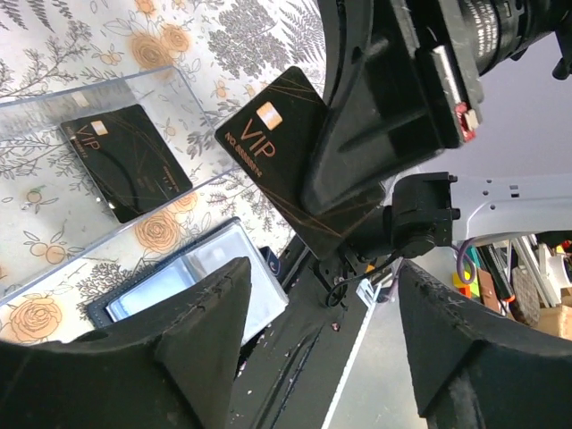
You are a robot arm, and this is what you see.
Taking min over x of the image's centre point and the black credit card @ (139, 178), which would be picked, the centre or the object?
the object
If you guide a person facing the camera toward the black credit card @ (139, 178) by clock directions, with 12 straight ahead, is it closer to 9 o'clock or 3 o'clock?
3 o'clock
